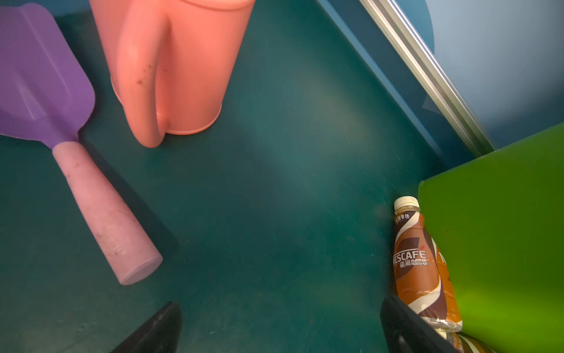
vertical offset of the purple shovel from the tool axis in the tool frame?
0.088 m up.
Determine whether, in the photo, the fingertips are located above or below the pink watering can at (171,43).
In the photo, the fingertips are below the pink watering can at (171,43).
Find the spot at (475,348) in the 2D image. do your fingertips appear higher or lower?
In the 2D image, the fingertips appear higher than the spot at (475,348).
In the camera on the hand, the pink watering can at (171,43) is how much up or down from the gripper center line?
Jog 0.109 m up.
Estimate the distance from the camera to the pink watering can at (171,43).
Its depth is about 0.109 m.
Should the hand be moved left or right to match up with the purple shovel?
Pretty sure it's left.
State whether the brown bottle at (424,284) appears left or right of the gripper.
Looks like right.
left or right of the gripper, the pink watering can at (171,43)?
Left, no doubt.
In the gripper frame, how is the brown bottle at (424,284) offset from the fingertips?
Shift 0.167 m right, 0.096 m down and 0.094 m forward.
